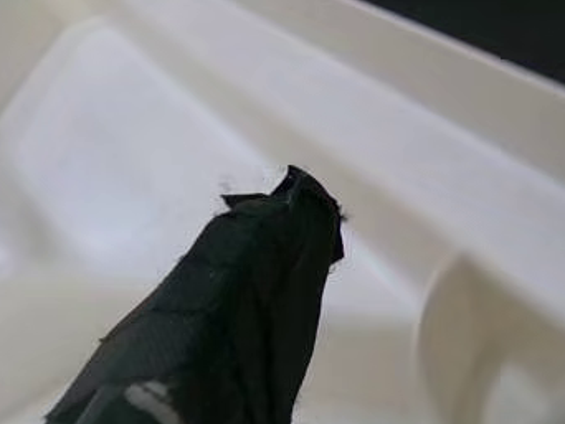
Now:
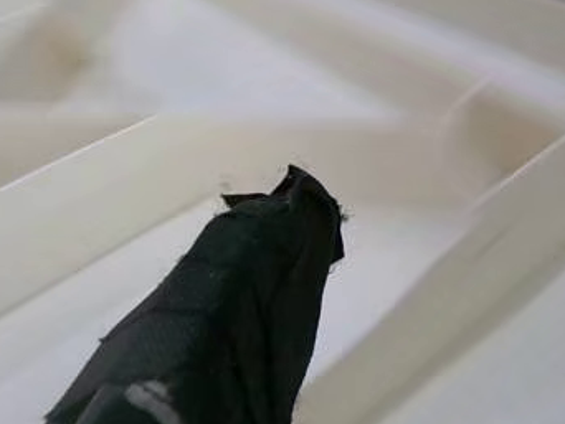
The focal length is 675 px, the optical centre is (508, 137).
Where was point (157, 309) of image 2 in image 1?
on the gripper
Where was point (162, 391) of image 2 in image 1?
on the gripper
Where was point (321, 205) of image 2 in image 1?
on the gripper
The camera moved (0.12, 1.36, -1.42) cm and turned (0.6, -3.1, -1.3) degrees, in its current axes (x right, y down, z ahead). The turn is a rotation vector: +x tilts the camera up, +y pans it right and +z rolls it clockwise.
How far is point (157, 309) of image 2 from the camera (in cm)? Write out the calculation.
In image 1: it moves with the camera, so can't triangulate
Estimated depth ~ 6.5 cm
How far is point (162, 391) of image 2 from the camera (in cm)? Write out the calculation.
In image 1: it moves with the camera, so can't triangulate
Estimated depth ~ 5.7 cm
